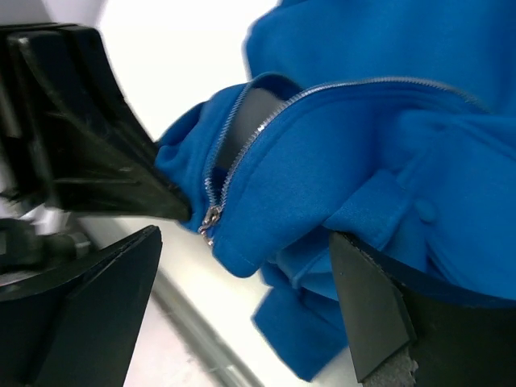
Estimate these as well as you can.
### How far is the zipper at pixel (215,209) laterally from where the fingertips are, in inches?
left: 0.7 in

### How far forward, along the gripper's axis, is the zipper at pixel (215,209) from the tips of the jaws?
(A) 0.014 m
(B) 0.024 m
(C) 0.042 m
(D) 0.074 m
B

